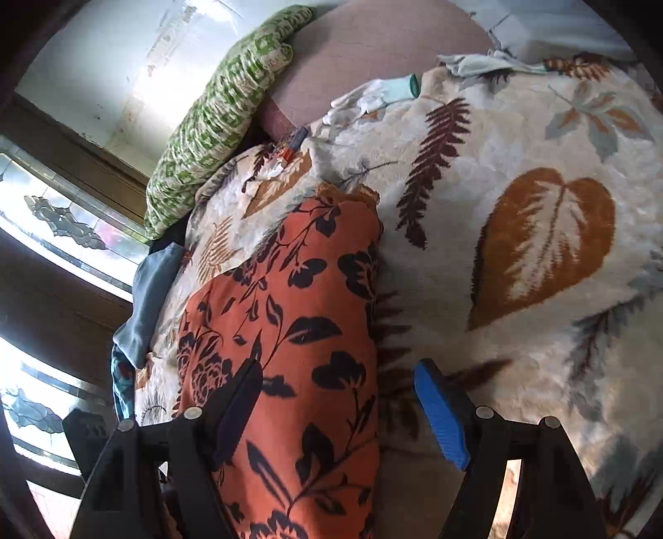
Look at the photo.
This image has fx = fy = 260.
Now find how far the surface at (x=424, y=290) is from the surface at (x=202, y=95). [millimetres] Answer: 635 millimetres
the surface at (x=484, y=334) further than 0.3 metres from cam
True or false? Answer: false
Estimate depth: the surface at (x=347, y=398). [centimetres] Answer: 12.8 centimetres
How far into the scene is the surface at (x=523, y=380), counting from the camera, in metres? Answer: 0.117 metres
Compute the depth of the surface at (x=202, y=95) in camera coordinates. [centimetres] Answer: 40.3 centimetres
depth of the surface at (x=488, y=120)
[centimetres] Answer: 19.8 centimetres
